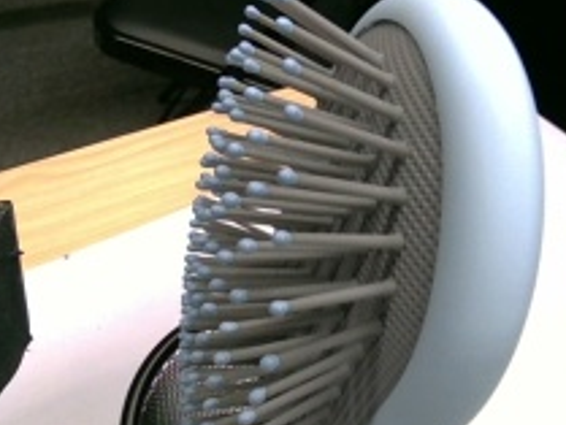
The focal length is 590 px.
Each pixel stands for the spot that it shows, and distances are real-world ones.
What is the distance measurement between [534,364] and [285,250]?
29.4 centimetres

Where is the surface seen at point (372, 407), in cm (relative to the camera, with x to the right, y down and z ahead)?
(1.2, 2.7, 8.1)

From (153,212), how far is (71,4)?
1.54m

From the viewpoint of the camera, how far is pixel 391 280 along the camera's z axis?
0.07m

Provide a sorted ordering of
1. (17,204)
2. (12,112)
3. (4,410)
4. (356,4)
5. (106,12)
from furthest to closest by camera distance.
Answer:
(12,112) → (356,4) → (106,12) → (17,204) → (4,410)

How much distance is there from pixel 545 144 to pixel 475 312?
451 mm

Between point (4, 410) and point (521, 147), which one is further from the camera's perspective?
point (4, 410)

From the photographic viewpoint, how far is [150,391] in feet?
0.56

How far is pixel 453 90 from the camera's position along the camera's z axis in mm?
69

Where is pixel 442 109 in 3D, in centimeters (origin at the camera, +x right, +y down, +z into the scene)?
(1.9, -1.2, 7.0)

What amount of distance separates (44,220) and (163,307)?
106mm

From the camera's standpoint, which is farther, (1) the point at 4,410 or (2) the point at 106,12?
(2) the point at 106,12

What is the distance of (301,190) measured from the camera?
0.254 ft

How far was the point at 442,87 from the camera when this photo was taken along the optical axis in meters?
0.07

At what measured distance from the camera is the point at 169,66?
0.90 meters

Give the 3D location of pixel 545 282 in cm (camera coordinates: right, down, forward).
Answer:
(16.3, 4.4, 36.7)

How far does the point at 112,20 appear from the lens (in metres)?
0.91

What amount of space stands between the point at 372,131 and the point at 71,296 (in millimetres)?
257

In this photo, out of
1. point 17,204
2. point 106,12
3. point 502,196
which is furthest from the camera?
point 106,12

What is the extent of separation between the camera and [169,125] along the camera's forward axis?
1.442 feet

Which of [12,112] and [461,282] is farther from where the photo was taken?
[12,112]

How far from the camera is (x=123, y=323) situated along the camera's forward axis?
29.4 centimetres
